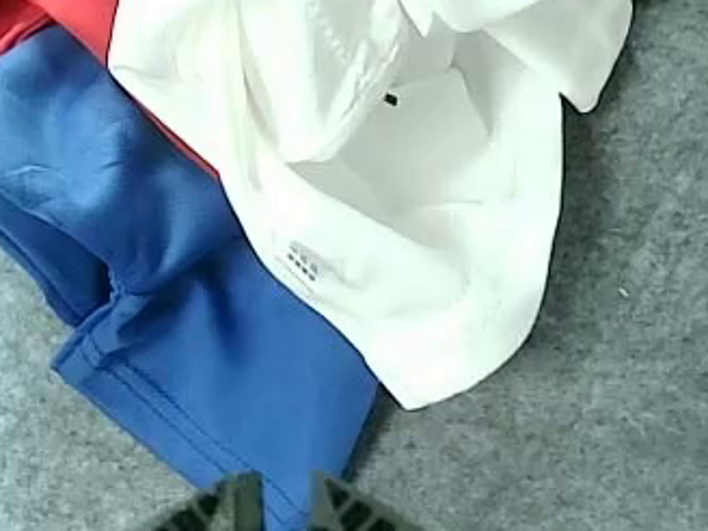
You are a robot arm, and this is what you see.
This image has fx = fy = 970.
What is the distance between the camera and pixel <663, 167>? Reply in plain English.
From where the picture was taken, pixel <663, 167> is about 28.7 cm away.
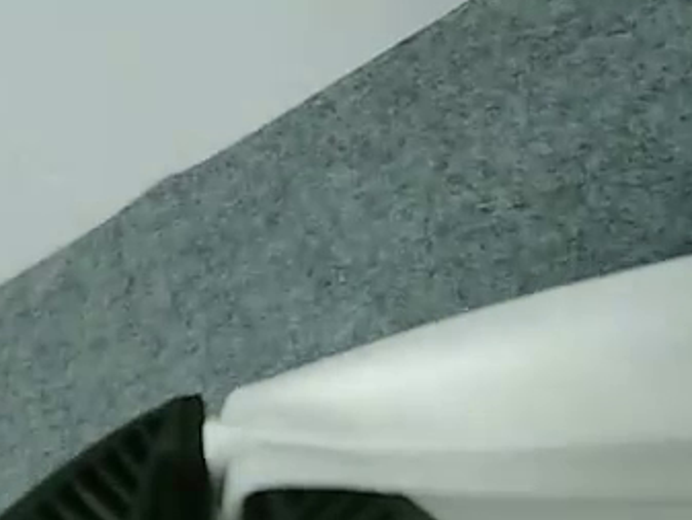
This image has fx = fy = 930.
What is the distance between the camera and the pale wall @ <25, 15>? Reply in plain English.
From where the picture was taken, the pale wall @ <25, 15> is about 36.7 cm away.
